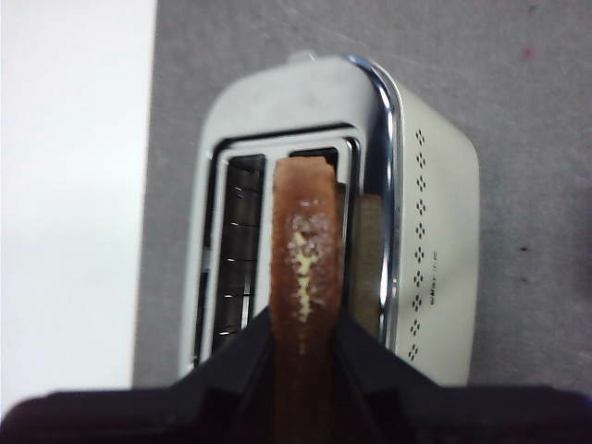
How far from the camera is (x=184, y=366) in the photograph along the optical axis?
0.30 meters

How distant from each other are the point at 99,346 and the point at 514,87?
0.60m

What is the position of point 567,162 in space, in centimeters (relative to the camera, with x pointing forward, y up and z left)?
(32.3, 4.6, -20.2)

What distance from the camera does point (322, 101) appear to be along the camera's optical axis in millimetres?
245

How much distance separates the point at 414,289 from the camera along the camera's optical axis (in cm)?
23.5

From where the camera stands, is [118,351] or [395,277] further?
[118,351]

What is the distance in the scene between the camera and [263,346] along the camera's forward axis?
0.10 meters

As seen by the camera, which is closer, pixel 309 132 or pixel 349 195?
pixel 349 195

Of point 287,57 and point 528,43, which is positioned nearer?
point 528,43

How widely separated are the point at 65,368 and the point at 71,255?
14.9 centimetres

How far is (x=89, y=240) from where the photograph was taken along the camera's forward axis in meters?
0.59

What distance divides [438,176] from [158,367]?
20.33 inches

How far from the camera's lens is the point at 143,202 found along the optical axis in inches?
25.85

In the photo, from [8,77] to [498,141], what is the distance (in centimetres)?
55.8

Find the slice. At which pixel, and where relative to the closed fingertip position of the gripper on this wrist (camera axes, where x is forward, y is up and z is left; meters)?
(306, 277), offset (-0.035, 0.014, -0.001)

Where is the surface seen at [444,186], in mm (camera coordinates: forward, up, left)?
(274, 24, -92)

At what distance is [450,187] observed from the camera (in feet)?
0.93

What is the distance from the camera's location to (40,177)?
0.54 metres
